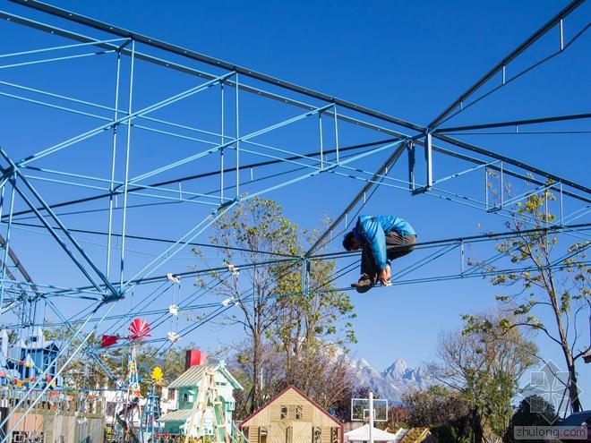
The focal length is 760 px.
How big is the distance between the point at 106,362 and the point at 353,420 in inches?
528

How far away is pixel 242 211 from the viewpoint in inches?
1283

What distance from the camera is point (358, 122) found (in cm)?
1329

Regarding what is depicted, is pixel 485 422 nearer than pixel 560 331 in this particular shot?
No

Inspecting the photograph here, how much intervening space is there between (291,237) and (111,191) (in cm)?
2116

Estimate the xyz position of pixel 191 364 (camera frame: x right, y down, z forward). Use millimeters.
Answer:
(-3349, 4599, 24391)

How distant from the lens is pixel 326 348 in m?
34.6

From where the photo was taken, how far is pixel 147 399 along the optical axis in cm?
2031

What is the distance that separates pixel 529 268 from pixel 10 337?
1059 inches

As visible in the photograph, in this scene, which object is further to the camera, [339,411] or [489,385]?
[339,411]

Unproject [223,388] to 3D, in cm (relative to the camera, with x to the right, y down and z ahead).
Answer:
(-215, 500, 2267)

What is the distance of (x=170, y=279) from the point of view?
16.5 meters

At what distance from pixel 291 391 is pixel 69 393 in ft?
36.1

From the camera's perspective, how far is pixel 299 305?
1299 inches

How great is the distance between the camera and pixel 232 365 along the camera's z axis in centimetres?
4738

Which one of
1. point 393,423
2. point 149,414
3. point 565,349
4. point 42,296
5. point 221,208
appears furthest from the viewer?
point 393,423

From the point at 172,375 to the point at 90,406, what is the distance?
27.7 metres

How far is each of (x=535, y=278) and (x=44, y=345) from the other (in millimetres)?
16530

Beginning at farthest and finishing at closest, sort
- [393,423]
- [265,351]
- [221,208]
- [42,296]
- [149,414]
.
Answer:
[393,423] > [265,351] > [149,414] > [42,296] > [221,208]

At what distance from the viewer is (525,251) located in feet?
88.2

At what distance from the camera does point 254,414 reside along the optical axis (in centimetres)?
2883

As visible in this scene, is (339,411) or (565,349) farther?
(339,411)

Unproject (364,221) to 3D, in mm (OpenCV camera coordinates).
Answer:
(945, 0, 10477)
